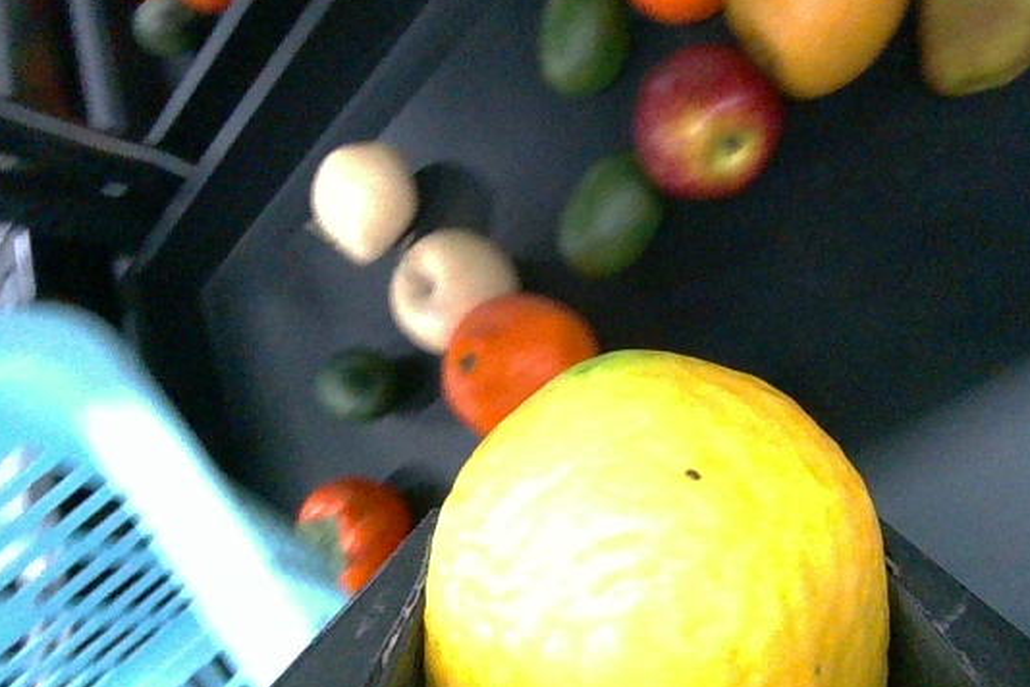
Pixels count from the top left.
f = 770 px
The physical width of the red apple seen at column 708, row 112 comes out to 8.1 cm.
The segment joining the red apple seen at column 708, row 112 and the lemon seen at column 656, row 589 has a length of 38.8 cm.
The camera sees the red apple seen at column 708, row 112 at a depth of 41.7 cm.
